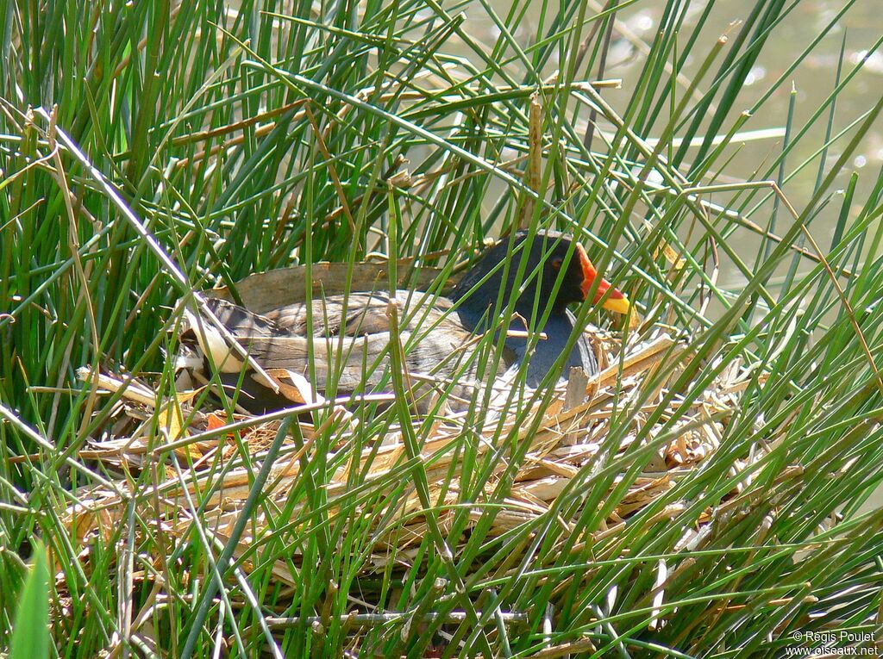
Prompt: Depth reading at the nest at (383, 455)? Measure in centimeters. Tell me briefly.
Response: The depth is 74.0 centimetres.

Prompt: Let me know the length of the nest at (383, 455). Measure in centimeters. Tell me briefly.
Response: It comes to about 30.7 centimetres.

